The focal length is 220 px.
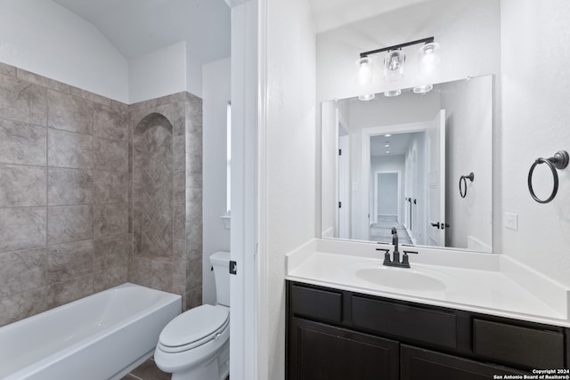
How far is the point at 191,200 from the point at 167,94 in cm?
101

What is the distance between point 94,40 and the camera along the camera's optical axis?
2033 millimetres

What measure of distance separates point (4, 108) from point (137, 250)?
1475 millimetres

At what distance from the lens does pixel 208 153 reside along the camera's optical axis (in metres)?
2.16

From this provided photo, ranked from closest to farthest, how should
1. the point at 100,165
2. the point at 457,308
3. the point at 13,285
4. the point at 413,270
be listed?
the point at 457,308
the point at 413,270
the point at 13,285
the point at 100,165

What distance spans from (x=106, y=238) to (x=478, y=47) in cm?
324

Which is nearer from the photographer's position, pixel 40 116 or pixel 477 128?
pixel 477 128

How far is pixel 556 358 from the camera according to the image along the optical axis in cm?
78

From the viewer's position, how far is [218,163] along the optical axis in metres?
2.15

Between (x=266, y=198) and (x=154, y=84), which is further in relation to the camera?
(x=154, y=84)

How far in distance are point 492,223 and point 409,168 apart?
1.82 ft

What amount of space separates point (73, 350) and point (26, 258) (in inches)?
32.0

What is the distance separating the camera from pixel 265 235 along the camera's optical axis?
1007 mm

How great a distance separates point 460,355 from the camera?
90 cm

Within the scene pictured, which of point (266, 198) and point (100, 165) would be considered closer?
point (266, 198)

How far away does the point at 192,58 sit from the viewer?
208cm

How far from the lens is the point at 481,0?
1343 millimetres

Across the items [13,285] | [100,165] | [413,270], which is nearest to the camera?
[413,270]

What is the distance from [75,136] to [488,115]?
302 cm

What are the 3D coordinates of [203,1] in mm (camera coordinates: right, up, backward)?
(-623, 1443, -1713)

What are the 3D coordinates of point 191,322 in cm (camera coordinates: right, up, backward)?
(-64, -91, -153)

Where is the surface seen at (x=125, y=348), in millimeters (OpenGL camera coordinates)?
(-1132, -1123, -1587)

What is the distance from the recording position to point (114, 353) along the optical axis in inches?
59.9
